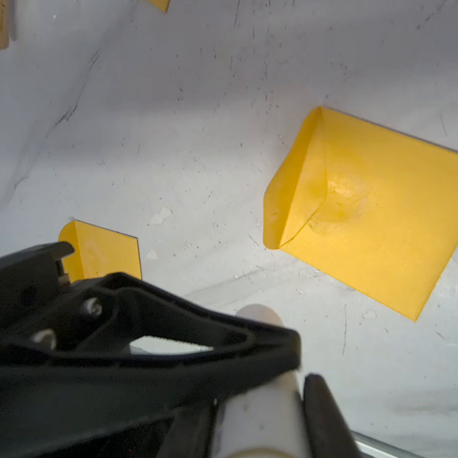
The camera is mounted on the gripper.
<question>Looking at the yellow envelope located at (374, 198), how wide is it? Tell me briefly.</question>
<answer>Maybe 12.5 cm.</answer>
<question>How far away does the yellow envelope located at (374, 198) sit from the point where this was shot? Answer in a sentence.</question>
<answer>It's about 22.4 cm away.</answer>
